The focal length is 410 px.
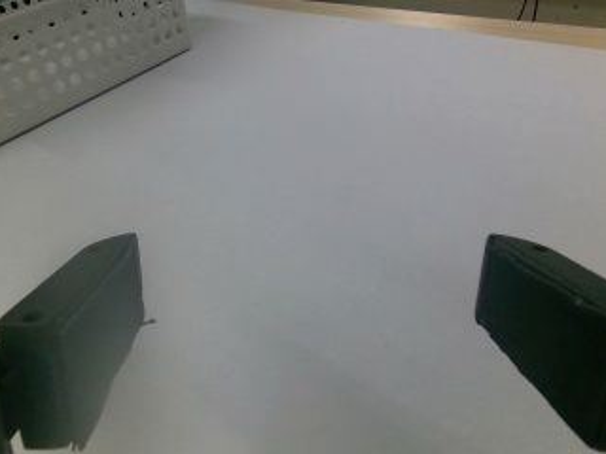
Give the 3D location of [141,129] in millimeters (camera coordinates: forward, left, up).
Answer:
(309, 125, 76)

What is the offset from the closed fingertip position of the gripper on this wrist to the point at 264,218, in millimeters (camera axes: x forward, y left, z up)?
(113, 22, 11)

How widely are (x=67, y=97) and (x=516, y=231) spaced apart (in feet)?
1.149

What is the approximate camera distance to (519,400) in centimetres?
14.9

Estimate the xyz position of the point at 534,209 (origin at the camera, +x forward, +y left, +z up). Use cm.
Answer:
(21.5, -11.6, 0.9)

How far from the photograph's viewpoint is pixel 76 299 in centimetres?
6.6

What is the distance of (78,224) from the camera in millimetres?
235

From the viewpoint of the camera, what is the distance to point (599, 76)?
300 mm

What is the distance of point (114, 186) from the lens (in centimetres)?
25.9

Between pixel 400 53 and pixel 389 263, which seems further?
pixel 400 53

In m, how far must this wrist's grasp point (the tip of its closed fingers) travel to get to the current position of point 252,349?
0.075

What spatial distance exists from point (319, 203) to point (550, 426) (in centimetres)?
13.9

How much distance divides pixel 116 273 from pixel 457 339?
0.444ft

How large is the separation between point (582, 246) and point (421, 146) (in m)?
0.103

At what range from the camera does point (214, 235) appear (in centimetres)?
21.9

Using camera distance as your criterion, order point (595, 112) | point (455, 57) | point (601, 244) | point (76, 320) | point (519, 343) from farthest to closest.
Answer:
point (455, 57), point (595, 112), point (601, 244), point (519, 343), point (76, 320)

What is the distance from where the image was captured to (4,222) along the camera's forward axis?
242mm

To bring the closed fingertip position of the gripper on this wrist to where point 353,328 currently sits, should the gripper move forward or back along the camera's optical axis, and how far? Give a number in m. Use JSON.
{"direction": "forward", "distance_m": 0.061}

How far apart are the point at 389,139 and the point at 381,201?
0.061 m

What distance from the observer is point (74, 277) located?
0.240 feet

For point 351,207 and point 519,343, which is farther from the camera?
point 351,207

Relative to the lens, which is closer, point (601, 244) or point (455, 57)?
point (601, 244)

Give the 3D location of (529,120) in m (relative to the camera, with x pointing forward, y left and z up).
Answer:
(0.271, -0.143, 0.068)

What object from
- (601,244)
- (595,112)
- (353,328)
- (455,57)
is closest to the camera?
(353,328)

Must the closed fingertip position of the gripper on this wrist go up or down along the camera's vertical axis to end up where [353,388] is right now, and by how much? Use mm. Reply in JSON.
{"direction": "down", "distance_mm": 54}

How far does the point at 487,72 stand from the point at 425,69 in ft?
0.149

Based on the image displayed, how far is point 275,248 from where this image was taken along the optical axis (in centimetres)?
20.9
